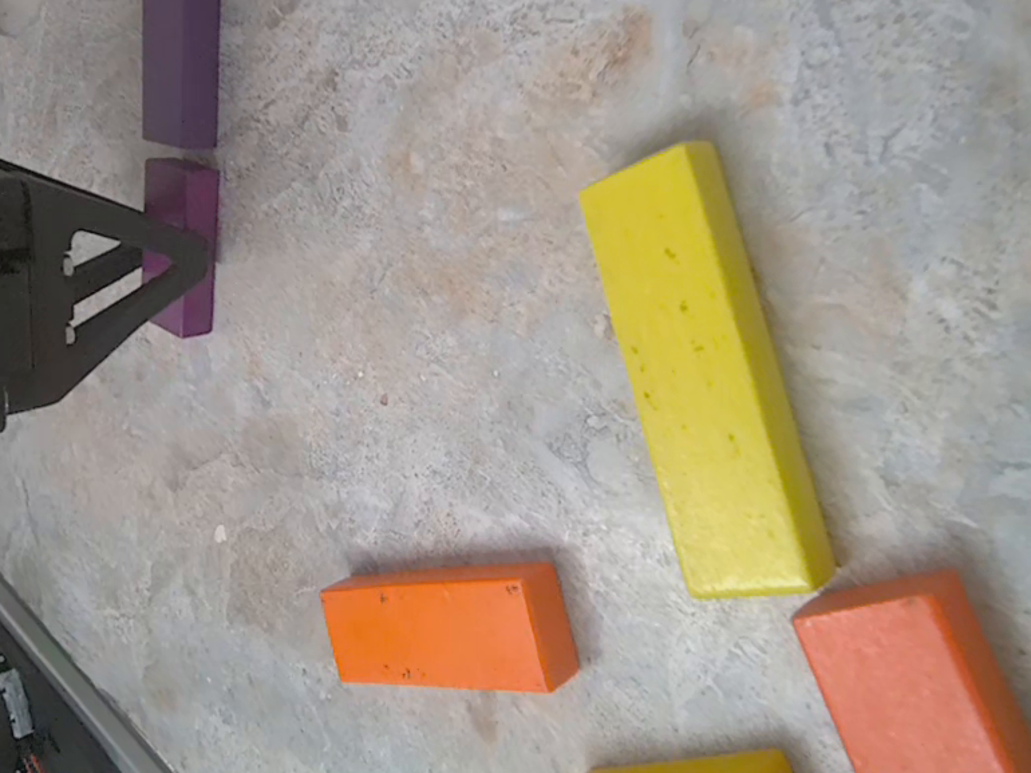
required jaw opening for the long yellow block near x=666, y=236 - 31 millimeters
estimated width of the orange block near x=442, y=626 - 33 millimeters
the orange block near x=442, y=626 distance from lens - 262 millimeters
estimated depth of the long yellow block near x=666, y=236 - 197 millimeters
